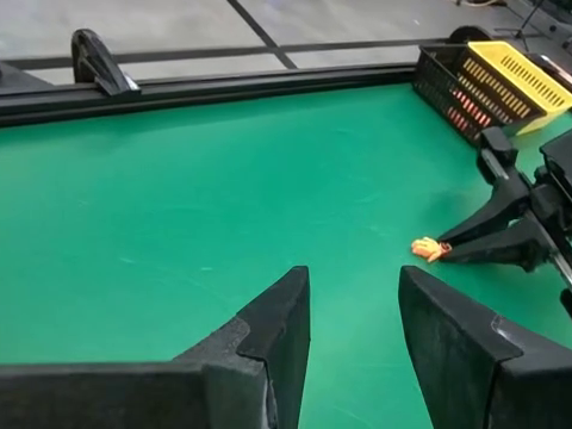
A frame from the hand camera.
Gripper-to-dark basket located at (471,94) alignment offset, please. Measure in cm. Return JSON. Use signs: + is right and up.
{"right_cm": 16.6, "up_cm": 3.7}
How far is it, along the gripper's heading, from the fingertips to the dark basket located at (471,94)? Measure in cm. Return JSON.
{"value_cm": 37.7}
